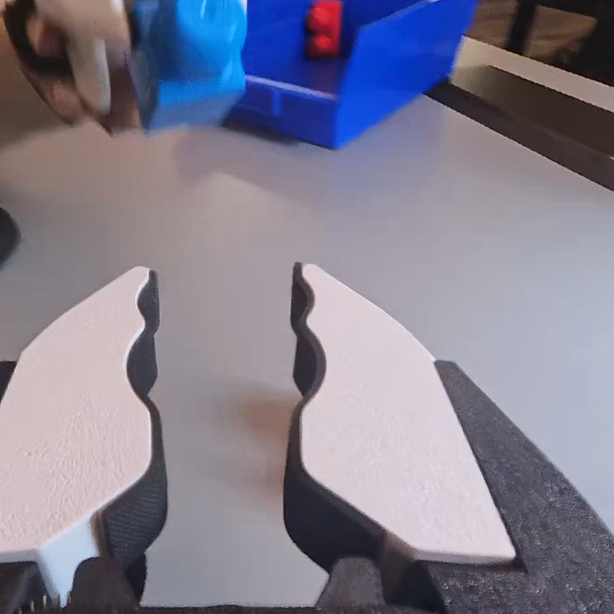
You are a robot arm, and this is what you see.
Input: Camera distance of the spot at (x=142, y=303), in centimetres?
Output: 10.7
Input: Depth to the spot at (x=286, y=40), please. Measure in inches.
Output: 24.8
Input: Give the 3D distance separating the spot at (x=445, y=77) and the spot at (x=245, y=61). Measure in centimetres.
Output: 23.8
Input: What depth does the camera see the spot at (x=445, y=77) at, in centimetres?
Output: 61.7
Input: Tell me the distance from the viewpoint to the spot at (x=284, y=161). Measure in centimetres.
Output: 44.4
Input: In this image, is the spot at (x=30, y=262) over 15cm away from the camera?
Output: Yes
